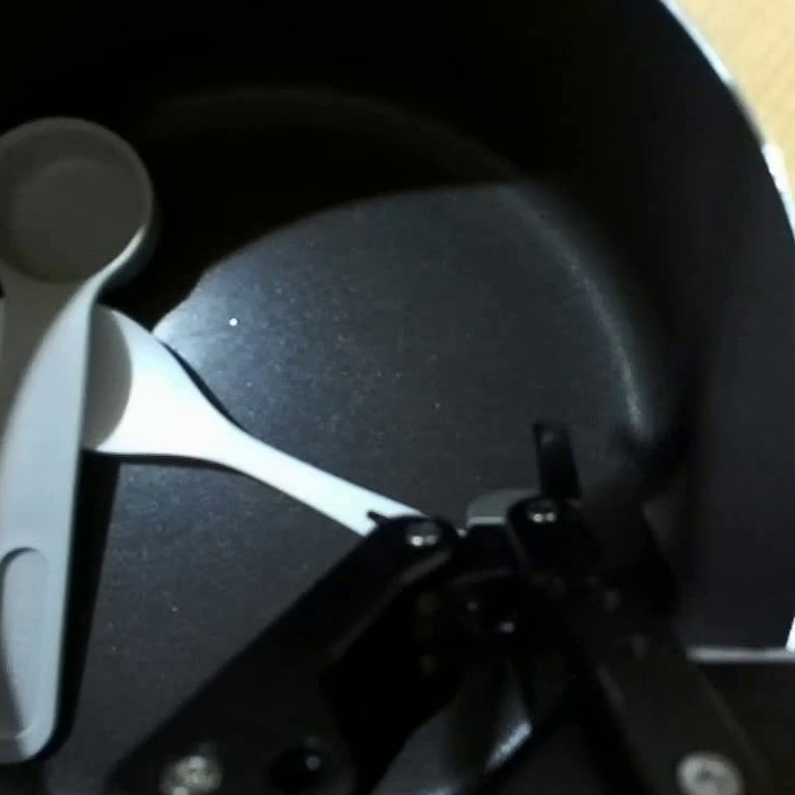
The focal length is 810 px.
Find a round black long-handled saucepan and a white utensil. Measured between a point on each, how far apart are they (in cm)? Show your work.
Round black long-handled saucepan: at (481, 244), depth: about 20.6 cm
White utensil: at (60, 200), depth: about 19.5 cm
Difference across the image: about 10.1 cm
Depth difference = 20.6 - 19.5 = 1.1 cm
Distance = sqrt(difference across the image^2 + depth difference^2) = sqrt(10.1^2 + 1.1^2) = 10.2 cm
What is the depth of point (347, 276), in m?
0.205
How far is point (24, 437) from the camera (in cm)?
18.5
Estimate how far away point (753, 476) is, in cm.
15.1
